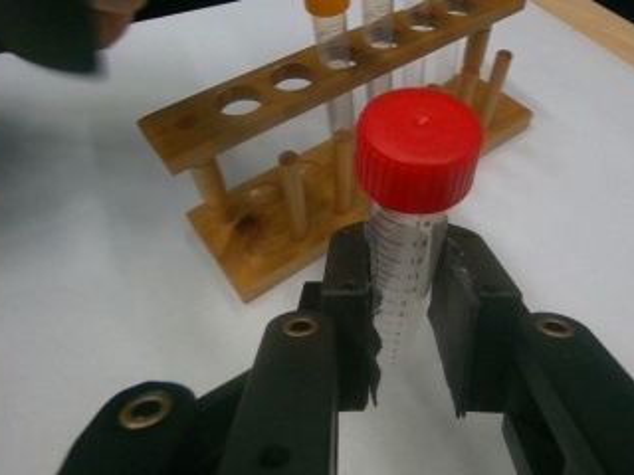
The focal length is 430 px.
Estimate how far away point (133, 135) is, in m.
0.316
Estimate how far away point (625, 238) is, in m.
0.262
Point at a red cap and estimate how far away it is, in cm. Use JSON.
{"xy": [421, 131], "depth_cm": 5.8}
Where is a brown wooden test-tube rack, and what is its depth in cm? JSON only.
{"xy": [266, 222], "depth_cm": 24.9}
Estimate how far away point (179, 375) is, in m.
0.211
